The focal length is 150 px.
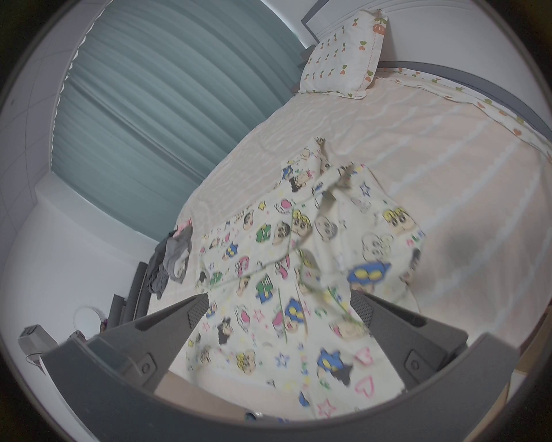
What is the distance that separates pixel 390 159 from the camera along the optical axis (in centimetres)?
21.6

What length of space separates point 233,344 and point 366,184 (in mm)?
382

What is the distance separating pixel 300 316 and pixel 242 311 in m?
0.14

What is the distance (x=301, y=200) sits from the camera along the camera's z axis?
298mm

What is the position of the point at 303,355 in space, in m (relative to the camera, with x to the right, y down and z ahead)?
(0.038, 0.179, 0.156)

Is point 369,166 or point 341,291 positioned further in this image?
point 369,166

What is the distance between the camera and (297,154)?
1.426 ft

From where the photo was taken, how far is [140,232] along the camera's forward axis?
1.97 metres

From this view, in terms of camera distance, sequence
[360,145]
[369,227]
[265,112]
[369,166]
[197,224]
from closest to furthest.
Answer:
[369,227] → [369,166] → [360,145] → [197,224] → [265,112]

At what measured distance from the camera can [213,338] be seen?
0.903 feet

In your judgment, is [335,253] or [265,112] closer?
[335,253]

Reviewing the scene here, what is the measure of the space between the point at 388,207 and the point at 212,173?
4.325 ft

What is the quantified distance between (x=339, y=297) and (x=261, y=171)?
19.35 inches

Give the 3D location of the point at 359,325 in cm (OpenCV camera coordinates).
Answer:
(9.3, 11.5, 13.0)

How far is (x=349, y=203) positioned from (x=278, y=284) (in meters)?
0.18

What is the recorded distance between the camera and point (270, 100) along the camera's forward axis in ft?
3.86

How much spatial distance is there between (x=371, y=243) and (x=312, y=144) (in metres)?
0.27

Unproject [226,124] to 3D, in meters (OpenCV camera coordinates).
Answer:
(-0.482, -0.950, 1.264)

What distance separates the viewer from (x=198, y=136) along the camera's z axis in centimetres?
128.9

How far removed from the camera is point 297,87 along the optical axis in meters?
1.05

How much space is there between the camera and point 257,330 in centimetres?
22.8

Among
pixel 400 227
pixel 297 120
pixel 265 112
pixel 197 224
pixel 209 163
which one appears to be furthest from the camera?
pixel 209 163

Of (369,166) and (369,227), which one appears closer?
(369,227)
